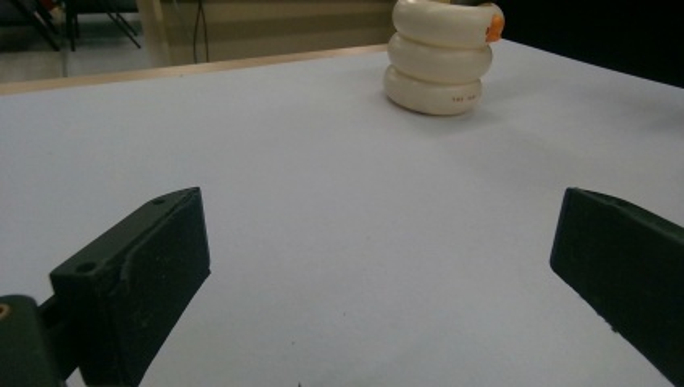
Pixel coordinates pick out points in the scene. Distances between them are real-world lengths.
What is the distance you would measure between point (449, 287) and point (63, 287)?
16.2 centimetres

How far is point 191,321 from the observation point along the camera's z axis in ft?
0.499

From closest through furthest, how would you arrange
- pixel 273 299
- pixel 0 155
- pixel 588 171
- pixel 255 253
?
pixel 273 299
pixel 255 253
pixel 0 155
pixel 588 171

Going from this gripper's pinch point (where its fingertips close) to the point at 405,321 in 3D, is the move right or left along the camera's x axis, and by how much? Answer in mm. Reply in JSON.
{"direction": "right", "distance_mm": 20}

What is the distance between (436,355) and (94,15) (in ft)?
13.833

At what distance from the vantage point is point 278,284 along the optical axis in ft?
0.565

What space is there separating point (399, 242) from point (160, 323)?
0.149 metres

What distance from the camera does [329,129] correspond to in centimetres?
31.2

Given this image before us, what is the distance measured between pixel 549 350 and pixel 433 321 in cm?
5.2

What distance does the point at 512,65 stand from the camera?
0.526 meters

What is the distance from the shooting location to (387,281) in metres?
0.179

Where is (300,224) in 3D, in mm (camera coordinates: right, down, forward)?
(-24, 18, 208)

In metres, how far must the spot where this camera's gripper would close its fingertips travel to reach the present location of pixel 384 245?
0.090

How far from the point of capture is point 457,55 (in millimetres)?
312

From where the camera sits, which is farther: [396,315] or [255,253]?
[255,253]

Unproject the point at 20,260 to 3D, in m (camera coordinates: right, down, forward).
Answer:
(-0.157, 0.033, 0.170)

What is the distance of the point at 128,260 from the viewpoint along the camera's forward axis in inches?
2.46

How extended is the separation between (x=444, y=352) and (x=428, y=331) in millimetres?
11

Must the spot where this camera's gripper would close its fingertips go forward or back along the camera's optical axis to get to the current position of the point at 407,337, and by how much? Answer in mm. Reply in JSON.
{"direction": "forward", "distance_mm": 41}

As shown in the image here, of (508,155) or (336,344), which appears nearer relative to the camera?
(336,344)

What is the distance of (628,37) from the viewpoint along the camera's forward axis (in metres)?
0.651

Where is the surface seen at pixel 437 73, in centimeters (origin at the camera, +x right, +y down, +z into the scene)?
(8.8, -11.1, 32.1)

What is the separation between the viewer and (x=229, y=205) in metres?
0.217

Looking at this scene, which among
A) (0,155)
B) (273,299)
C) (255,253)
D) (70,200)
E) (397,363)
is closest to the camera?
(397,363)

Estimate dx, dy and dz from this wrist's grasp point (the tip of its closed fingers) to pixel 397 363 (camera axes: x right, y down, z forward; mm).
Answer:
(14, 63, 32)

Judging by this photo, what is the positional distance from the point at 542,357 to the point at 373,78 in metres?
0.359

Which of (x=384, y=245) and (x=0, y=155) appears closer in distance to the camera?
(x=384, y=245)
